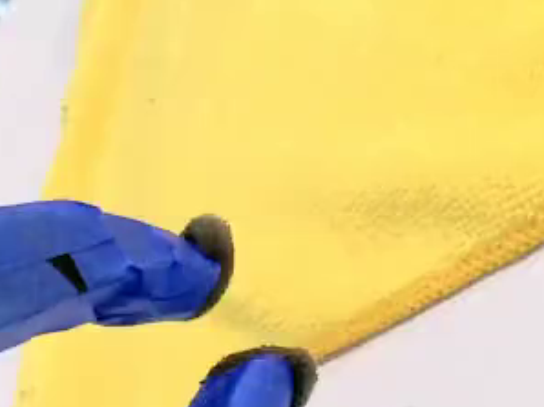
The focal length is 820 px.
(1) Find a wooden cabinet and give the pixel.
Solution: not found
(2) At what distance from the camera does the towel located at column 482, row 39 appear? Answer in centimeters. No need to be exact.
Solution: 16 cm
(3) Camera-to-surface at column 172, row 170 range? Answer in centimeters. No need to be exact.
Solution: 23 cm
